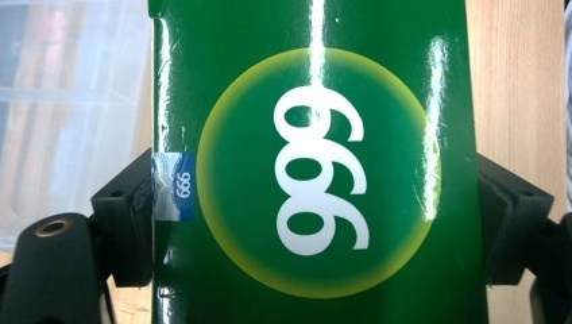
### depth check: the spot at pixel [38, 66] beyond the spot at pixel [296, 230]? (Y/N)
Y.

### Say how far the green box at [313, 87] is from the spot at pixel [139, 234].
They're about 0.056 m apart.

### So how far away from us is the green box at [313, 87] in this picture?
I'd estimate 0.075 m.

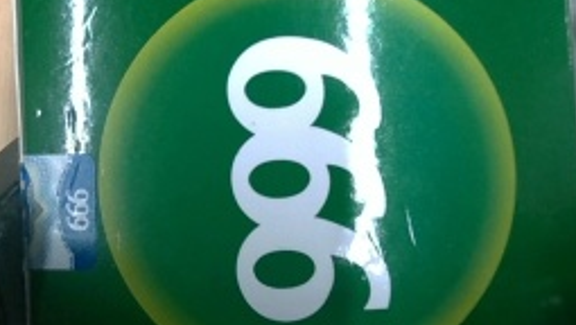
### Say how far the spot at pixel [188, 16] is from the green carton at [315, 172].
They're about 0.029 m apart.

### So how far away from us is the green carton at [315, 172] in this picture?
I'd estimate 0.070 m.

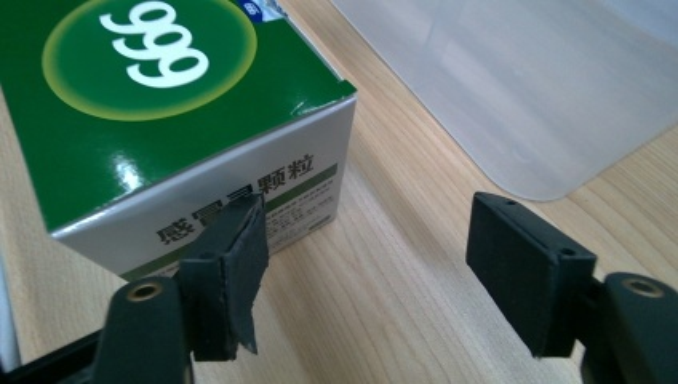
### Say how far the box at [162, 120] is from the spot at pixel [432, 58].
They're about 0.182 m apart.

### So how far away from us is the box at [162, 120] in this picture?
I'd estimate 0.077 m.

